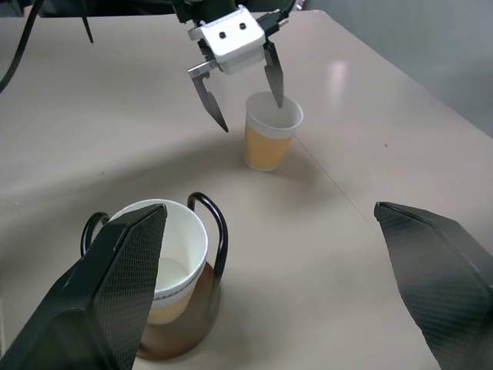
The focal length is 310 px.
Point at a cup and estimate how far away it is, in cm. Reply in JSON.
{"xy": [263, 142], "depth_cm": 38.0}
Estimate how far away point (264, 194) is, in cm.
39.3
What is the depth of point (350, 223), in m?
0.388
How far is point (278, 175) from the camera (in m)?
0.420
